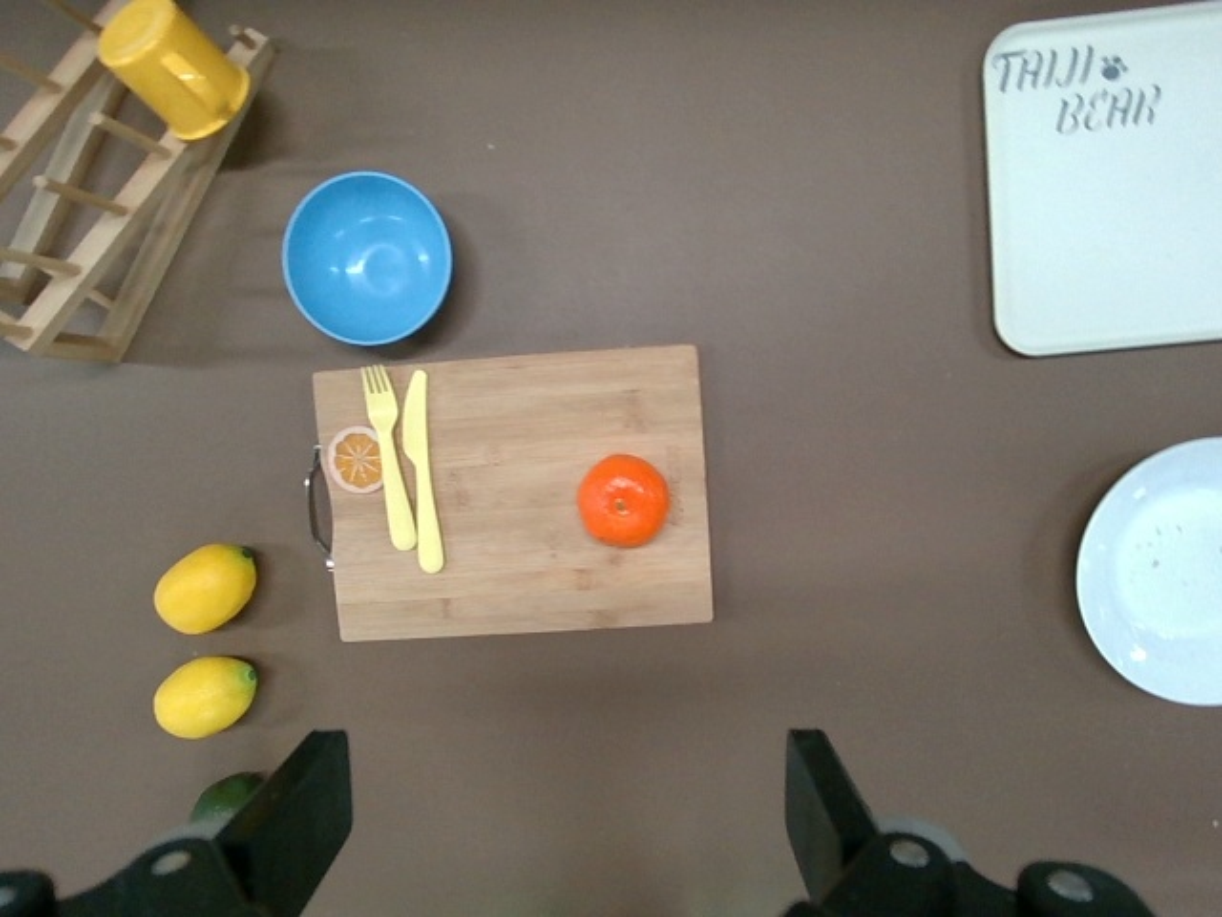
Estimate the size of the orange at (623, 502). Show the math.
True size ≈ 7.2 cm
Opposite edges: (623, 455), (623, 547)
Apparent size = 547 - 455 = 92 px
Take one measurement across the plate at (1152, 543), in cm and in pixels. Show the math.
True size ≈ 20.2 cm
Opposite edges: (1149, 457), (1149, 692)
Apparent size = 692 - 457 = 235 px
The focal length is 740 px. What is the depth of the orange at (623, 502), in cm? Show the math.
Depth = focal length × true size / apparent size = 740 × 7.2 / 92 = 57.9 cm
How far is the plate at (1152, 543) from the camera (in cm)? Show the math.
Depth = focal length × true size / apparent size = 740 × 20.2 / 235 = 63.6 cm
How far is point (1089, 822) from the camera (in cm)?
65.4
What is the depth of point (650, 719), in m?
0.657
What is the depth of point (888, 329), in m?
0.621
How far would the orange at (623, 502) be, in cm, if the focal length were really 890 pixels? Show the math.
Depth = focal length × true size / apparent size = 890 × 7.2 / 92 = 69.7 cm
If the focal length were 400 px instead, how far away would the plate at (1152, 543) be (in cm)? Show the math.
Depth = focal length × true size / apparent size = 400 × 20.2 / 235 = 34.4 cm
